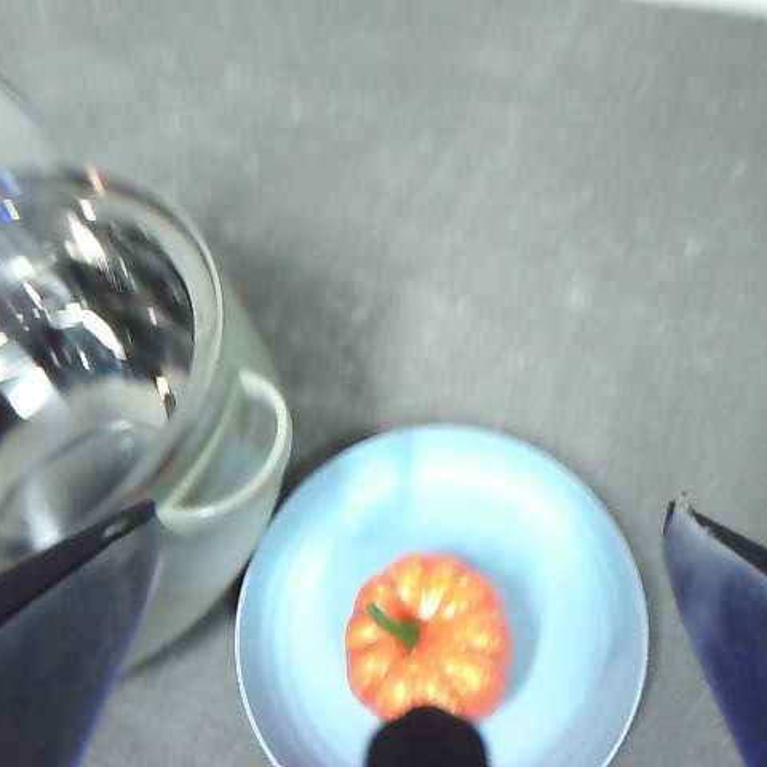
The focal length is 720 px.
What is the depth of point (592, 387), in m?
0.439
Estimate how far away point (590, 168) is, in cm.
53.7
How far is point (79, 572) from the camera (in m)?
0.099
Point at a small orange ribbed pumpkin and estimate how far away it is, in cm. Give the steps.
Location: (427, 638)
Opposite edges: (345, 636), (508, 636)
Size in pixels = 508 - 345 = 163 px
True size: about 7.2 cm
Distance from the camera = focal length * true size / size in pixels = 720 * 7.2 / 163 = 31.8 cm
